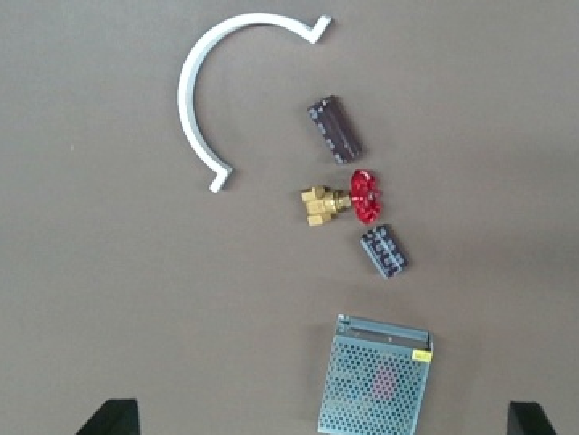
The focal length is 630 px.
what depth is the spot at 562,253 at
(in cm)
Around 60.5 centimetres.
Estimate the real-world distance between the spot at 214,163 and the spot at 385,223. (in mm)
Around 178 millimetres.
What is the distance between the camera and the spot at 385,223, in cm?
Around 62.5 centimetres.
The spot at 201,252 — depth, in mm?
Around 663 millimetres.
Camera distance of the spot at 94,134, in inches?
Around 25.6 inches.
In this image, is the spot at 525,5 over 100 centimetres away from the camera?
Nope.
